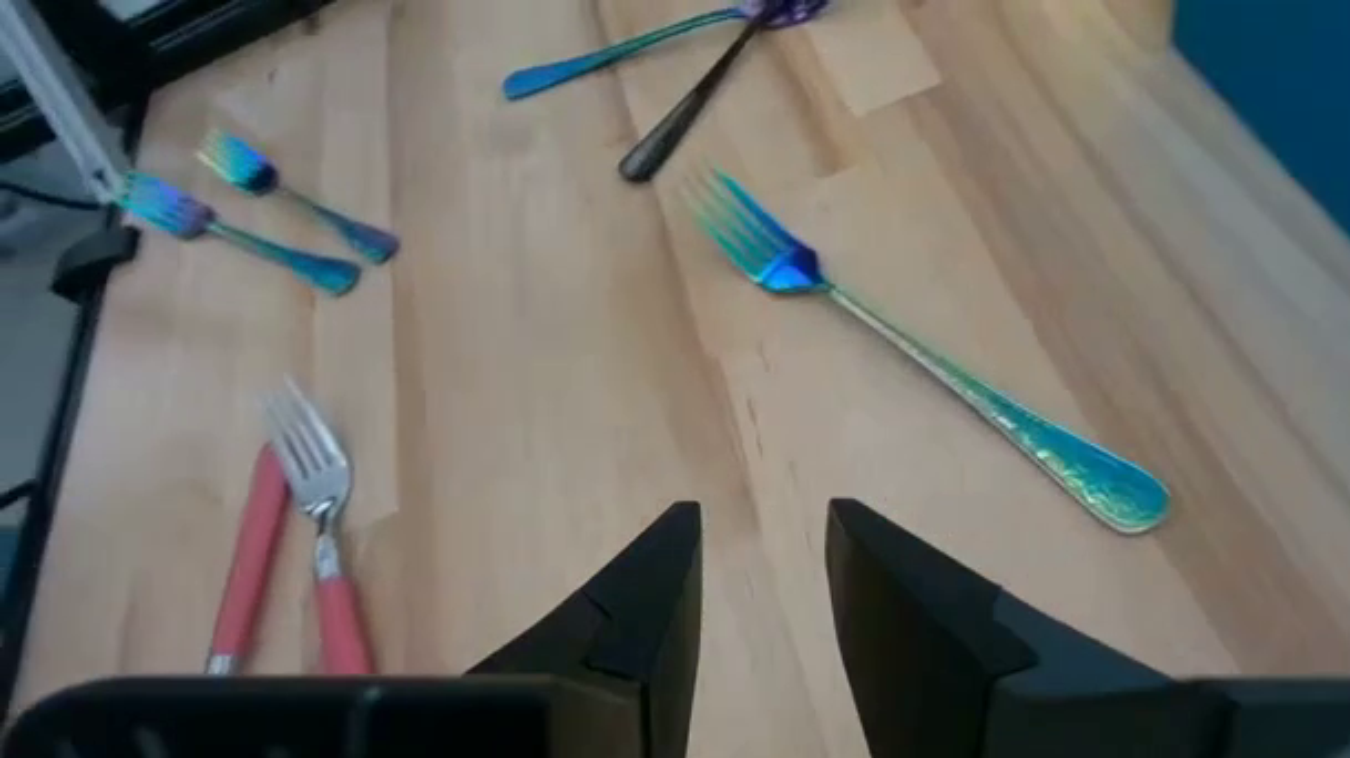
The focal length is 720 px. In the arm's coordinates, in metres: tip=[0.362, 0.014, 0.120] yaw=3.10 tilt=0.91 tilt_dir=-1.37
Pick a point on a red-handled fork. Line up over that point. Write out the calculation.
Red-handled fork: at (307, 451)
Going straight down, the gripper lands at: (865, 667)
Error right in the picture ≈ -0.227 m
Error up in the picture ≈ 0.099 m
Picture right, in the arm's axes = (cos(yaw), sin(yaw)) = (cos(3.10), sin(3.10)) = (-0.999, 0.042)
Picture up, in the arm's axes = (-sin(yaw), cos(yaw)) = (-0.042, -0.999)
Move = error right × picture right + error up × picture up = -0.227 × (-0.999, 0.042) + 0.099 × (-0.042, -0.999) = (0.223, -0.108) m
Goal = tip + move = (0.362, 0.014) + (0.223, -0.108) = (0.585, -0.094) m
Length of the move = √(0.223² + (-0.108)²) = 0.248 m
Lined up before the move (within 0.02 m)? 0.248 ≥ 0.02, so no
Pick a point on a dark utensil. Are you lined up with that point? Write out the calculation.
Dark utensil: at (648, 156)
Going straight down, the gripper lands at: (865, 667)
Error right in the picture ≈ -0.074 m
Error up in the picture ≈ 0.228 m
Picture right, in the arm's axes = (cos(yaw), sin(yaw)) = (cos(3.10), sin(3.10)) = (-0.999, 0.042)
Picture up, in the arm's axes = (-sin(yaw), cos(yaw)) = (-0.042, -0.999)
Move = error right × picture right + error up × picture up = -0.074 × (-0.999, 0.042) + 0.228 × (-0.042, -0.999) = (0.064, -0.231) m
Goal = tip + move = (0.362, 0.014) + (0.064, -0.231) = (0.426, -0.217) m
Length of the move = √(0.064² + (-0.231)²) = 0.240 m
Lined up (within 0.02 m)? 0.240 ≥ 0.02, so no
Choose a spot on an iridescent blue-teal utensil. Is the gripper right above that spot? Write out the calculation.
Iridescent blue-teal utensil: at (1111, 486)
Going straight down, the gripper lands at: (865, 667)
Error right in the picture ≈ 0.079 m
Error up in the picture ≈ 0.048 m
Picture right, in the arm's axes = (cos(yaw), sin(yaw)) = (cos(3.10), sin(3.10)) = (-0.999, 0.042)
Picture up, in the arm's axes = (-sin(yaw), cos(yaw)) = (-0.042, -0.999)
Move = error right × picture right + error up × picture up = 0.079 × (-0.999, 0.042) + 0.048 × (-0.042, -0.999) = (-0.081, -0.045) m
Goal = tip + move = (0.362, 0.014) + (-0.081, -0.045) = (0.281, -0.031) m
Length of the move = √((-0.081)² + (-0.045)²) = 0.093 m
Lined up (within 0.02 m)? 0.093 ≥ 0.02, so no
